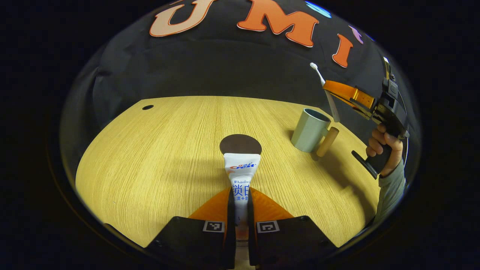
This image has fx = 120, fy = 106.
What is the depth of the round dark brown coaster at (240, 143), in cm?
27.2
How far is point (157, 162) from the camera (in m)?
0.195
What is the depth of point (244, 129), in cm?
32.9
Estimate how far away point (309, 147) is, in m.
0.264
